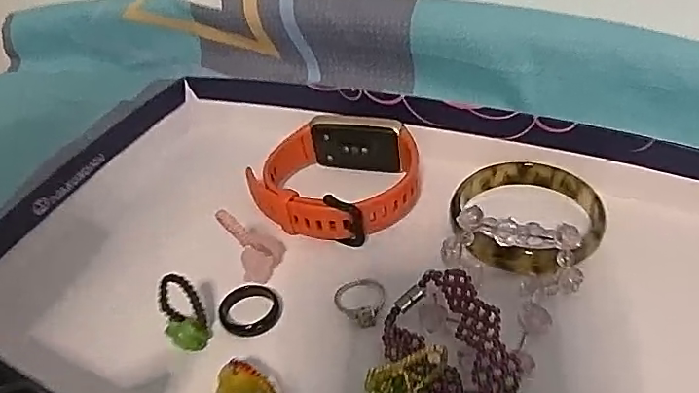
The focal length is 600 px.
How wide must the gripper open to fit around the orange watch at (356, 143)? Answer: My estimate is 67 millimetres.
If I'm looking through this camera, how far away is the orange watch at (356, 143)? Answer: 256 millimetres, roughly.
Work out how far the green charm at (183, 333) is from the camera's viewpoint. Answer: I'd estimate 192 millimetres.
